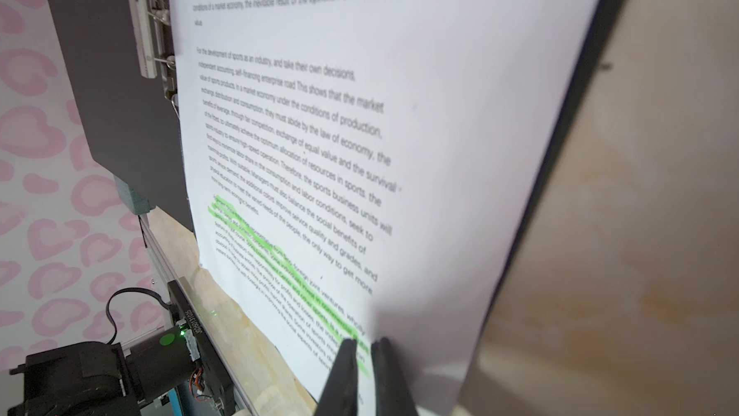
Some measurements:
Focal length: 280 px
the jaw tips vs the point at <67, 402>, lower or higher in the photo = higher
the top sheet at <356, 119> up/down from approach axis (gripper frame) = up by 0.07 m
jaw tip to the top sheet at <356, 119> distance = 0.07 m
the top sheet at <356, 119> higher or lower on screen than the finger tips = higher
